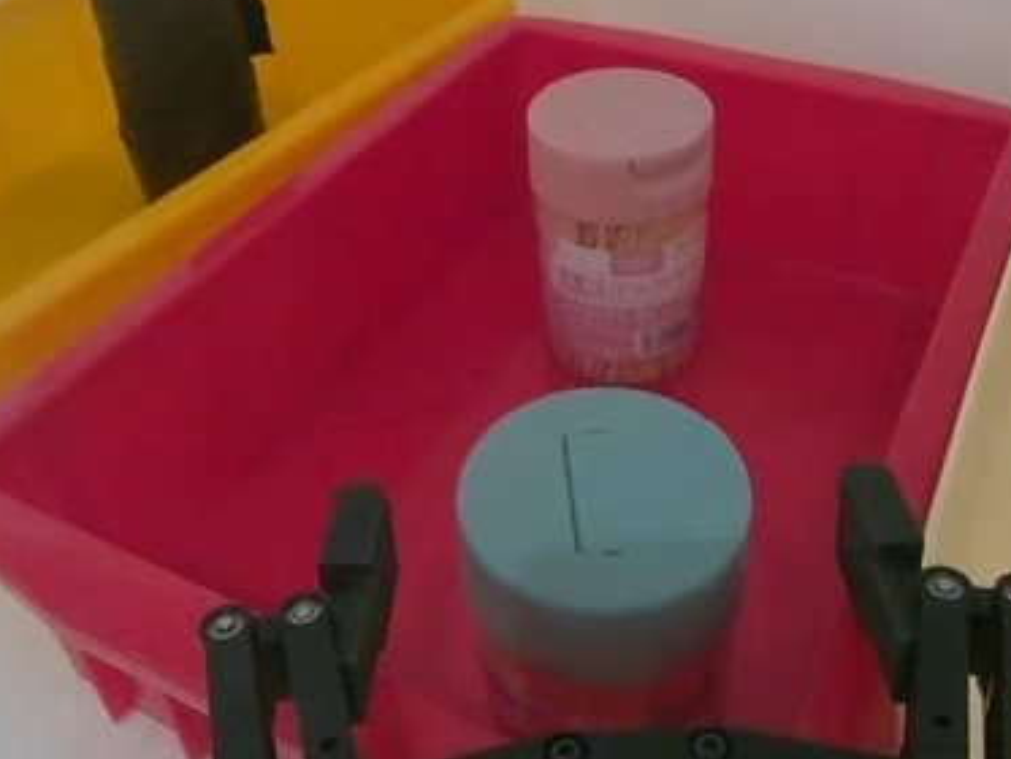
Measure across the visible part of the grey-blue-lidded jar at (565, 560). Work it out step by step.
Actual size: about 4.5 cm
Endpoints: (464, 567), (743, 549)
Apparent size = sqrt((743 - 464)^2 + (567 - 549)^2) = 280 px
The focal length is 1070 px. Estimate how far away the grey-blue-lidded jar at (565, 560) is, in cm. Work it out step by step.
Distance from the camera = focal length * actual size / apparent size = 1070 * 4.5 / 280 = 17.2 cm
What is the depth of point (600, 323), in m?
0.298
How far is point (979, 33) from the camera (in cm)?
37.8
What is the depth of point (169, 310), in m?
0.246
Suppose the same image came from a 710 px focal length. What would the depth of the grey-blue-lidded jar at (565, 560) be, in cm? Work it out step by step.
Distance from the camera = focal length * actual size / apparent size = 710 * 4.5 / 280 = 11.4 cm
